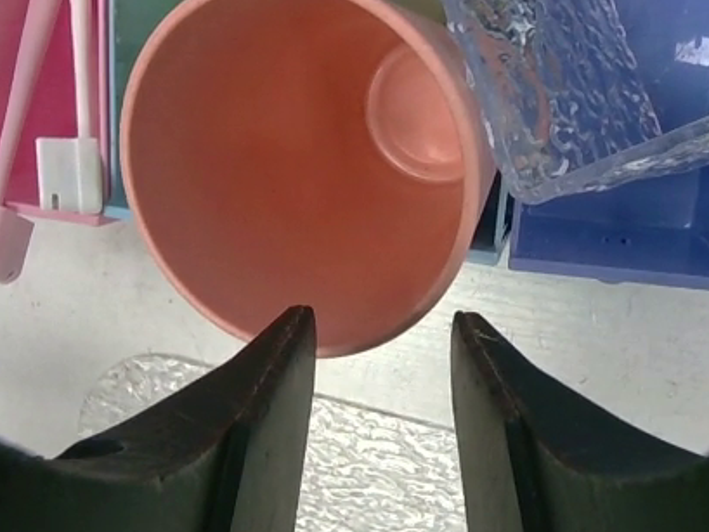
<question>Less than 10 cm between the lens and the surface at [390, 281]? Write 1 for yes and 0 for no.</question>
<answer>0</answer>
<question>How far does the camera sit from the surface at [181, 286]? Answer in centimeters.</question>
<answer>It's roughly 16.9 cm from the lens.</answer>
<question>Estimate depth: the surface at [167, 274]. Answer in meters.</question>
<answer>About 0.169 m.</answer>
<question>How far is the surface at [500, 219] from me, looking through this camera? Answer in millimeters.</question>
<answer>I'd estimate 219 mm.</answer>
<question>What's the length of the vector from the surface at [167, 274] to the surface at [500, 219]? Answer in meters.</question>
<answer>About 0.107 m.</answer>
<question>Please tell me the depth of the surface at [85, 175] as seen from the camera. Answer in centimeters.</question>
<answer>I'd say 25.4 cm.</answer>
